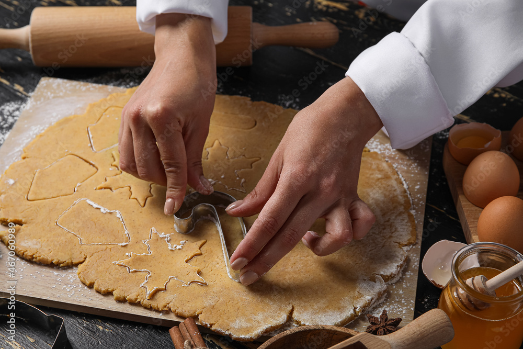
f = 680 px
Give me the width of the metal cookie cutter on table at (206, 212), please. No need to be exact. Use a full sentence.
To fit around the metal cookie cutter on table at (206, 212), the fingers should spread 60 millimeters.
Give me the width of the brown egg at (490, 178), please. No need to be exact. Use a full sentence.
To fit around the brown egg at (490, 178), the fingers should spread 43 millimeters.
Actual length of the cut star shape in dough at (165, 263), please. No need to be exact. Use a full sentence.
Taking its longest dimension, the cut star shape in dough at (165, 263) measures about 79 millimeters.
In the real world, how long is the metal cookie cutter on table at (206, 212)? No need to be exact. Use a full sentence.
Along its longest axis, the metal cookie cutter on table at (206, 212) measures 94 millimeters.
